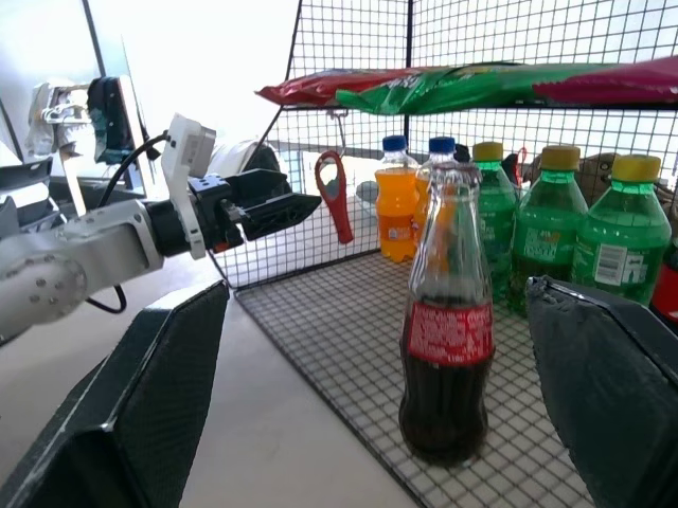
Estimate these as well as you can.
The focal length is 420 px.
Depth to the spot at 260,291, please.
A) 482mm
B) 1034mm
A
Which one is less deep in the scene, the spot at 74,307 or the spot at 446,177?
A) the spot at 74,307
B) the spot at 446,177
B
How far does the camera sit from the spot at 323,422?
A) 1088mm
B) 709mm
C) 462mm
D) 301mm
D
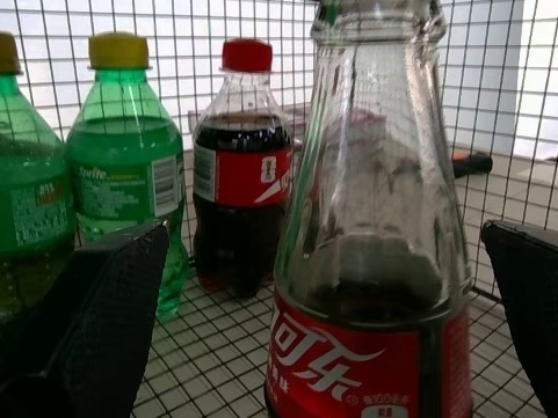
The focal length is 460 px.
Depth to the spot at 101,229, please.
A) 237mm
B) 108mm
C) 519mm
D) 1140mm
A
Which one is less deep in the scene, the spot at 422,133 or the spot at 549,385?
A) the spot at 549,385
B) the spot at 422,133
A
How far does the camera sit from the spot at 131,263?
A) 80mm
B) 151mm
A
